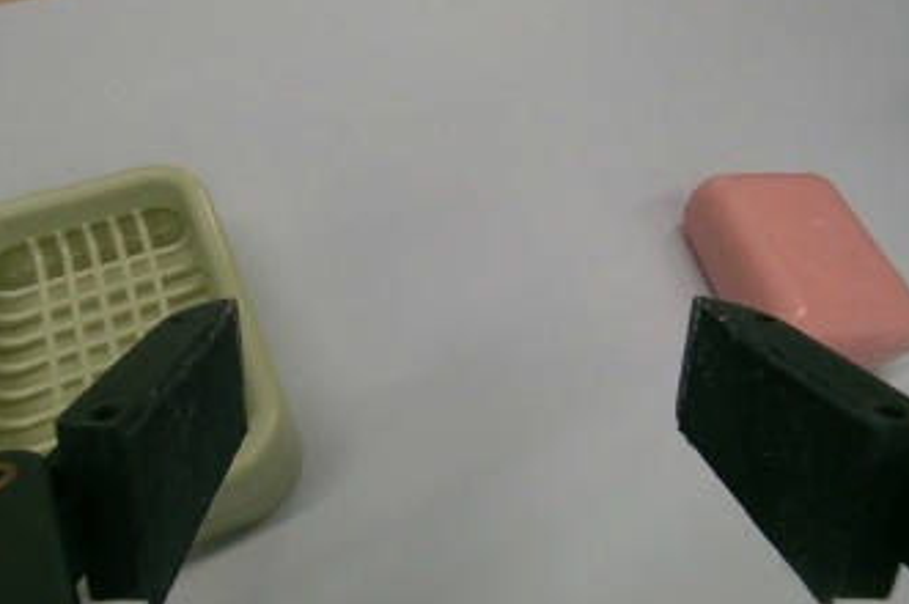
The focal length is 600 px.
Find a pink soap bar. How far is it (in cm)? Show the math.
Pixel: (795, 262)
Opposite edges: (729, 177), (866, 363)
Size in the image = √((866 - 729)² + (363 - 177)²) = 231 px
Real size ≈ 7.8 cm
Depth = focal length · real size / size in the image = 600 · 7.8 / 231 = 20.3 cm
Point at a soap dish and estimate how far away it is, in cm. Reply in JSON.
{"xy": [67, 264], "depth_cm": 20.1}
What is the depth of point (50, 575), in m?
0.05
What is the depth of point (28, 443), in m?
0.16
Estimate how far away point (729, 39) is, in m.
0.33
